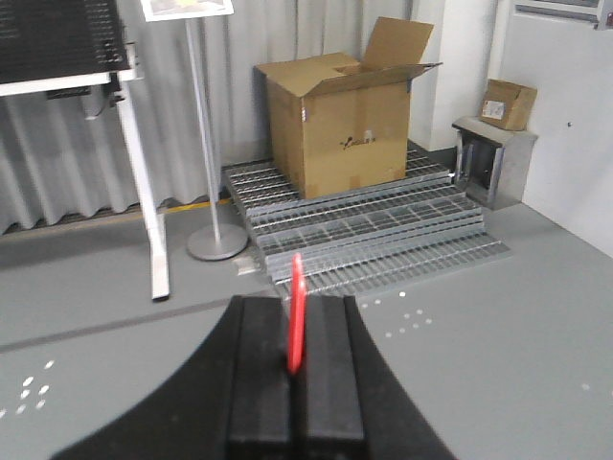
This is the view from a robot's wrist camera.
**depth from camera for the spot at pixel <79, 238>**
about 2170 mm

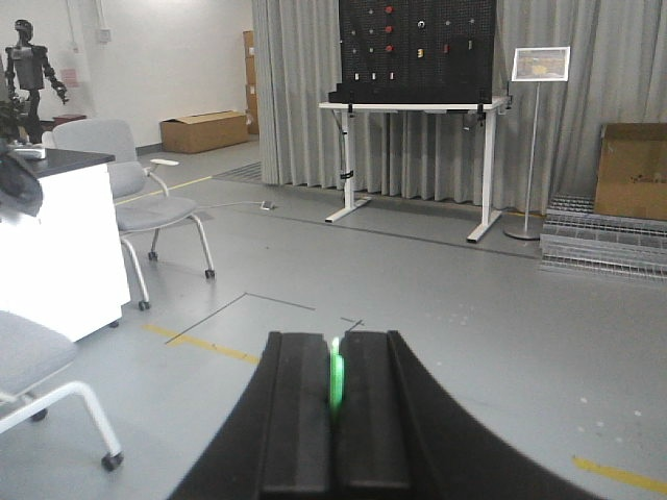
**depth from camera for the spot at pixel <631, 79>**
about 3189 mm

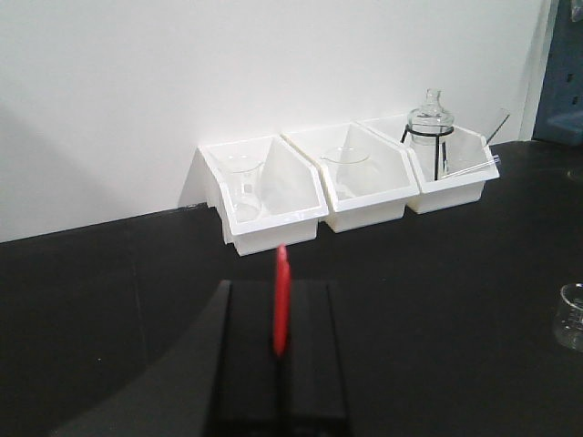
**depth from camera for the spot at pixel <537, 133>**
about 1060 mm

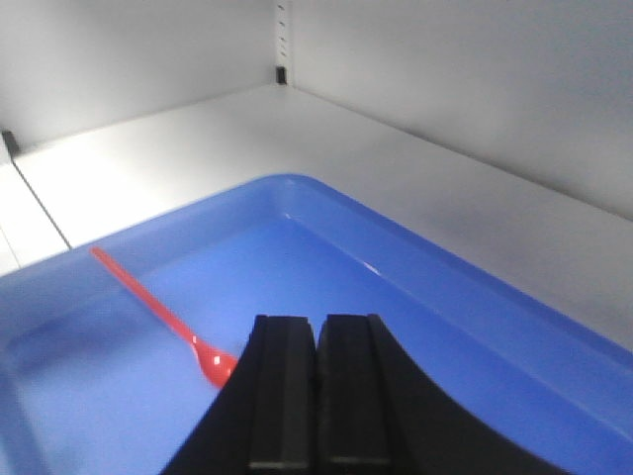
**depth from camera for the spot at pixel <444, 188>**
about 434 mm

